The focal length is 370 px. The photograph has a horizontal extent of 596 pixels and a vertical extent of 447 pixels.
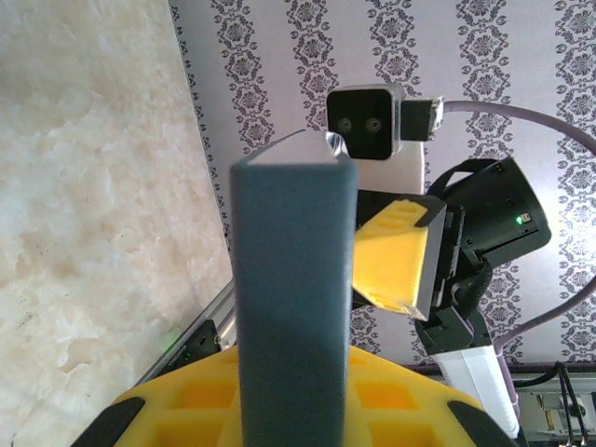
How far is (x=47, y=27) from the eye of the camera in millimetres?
355

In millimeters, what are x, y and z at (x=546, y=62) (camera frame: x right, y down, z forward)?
(398, -256, 567)

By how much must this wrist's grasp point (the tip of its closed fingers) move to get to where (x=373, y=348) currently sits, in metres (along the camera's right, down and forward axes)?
(0.173, 0.224, 0.680)

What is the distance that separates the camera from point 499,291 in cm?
68.6

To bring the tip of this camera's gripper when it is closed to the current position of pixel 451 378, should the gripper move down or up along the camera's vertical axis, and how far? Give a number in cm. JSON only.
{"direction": "down", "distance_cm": 11.8}

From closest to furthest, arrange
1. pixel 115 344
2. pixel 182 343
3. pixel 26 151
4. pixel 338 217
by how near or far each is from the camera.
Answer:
pixel 338 217
pixel 26 151
pixel 115 344
pixel 182 343

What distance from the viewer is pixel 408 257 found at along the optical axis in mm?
150

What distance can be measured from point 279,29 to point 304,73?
87mm

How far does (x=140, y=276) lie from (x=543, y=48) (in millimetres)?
675

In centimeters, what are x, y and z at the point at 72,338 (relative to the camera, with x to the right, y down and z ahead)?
(-20.3, 10.4, 33.6)

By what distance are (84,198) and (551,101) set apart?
26.90 inches

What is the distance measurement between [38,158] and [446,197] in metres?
0.351

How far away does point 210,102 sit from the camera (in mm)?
701

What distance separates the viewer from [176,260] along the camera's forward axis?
515mm

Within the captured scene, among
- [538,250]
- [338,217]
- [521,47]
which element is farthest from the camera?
[538,250]

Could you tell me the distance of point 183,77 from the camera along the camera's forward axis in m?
0.603

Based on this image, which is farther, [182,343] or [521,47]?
[521,47]

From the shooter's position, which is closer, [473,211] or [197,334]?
[473,211]

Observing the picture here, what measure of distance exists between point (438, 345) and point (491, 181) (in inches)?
5.65

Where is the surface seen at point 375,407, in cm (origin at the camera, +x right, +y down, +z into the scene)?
(1.6, 3.5, 7.1)

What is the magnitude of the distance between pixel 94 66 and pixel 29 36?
0.077 m

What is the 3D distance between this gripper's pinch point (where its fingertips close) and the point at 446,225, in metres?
0.152

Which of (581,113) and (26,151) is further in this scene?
(581,113)

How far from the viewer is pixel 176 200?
0.534 metres

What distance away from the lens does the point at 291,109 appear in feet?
2.207

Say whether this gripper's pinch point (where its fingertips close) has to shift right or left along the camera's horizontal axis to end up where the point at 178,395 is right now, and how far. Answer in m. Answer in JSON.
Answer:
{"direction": "left", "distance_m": 0.022}

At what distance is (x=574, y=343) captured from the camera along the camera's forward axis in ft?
2.243
